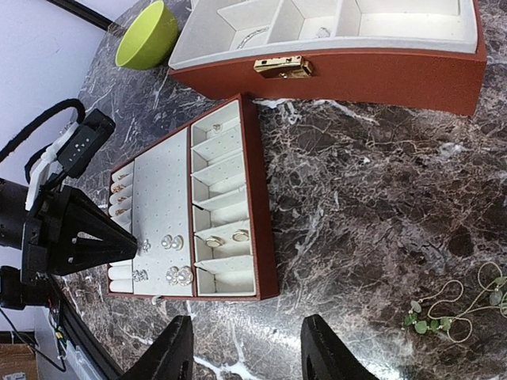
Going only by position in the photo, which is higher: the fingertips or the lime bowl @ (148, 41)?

the lime bowl @ (148, 41)

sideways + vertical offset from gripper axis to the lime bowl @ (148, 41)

12.5 cm to the left and 13.1 cm up

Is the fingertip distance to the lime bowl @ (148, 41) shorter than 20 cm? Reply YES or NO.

NO

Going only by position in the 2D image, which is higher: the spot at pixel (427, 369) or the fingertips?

the fingertips

